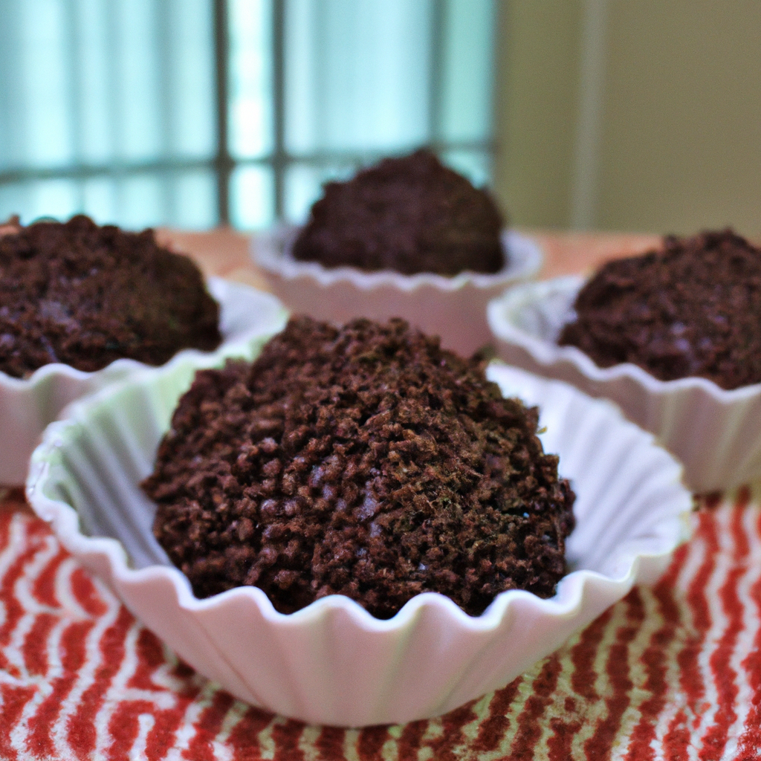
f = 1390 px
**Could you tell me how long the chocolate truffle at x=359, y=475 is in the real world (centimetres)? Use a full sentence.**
Along its longest axis, the chocolate truffle at x=359, y=475 measures 4 cm.

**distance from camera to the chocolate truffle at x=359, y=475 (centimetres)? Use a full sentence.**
The chocolate truffle at x=359, y=475 lies at roughly 11 cm from the camera.

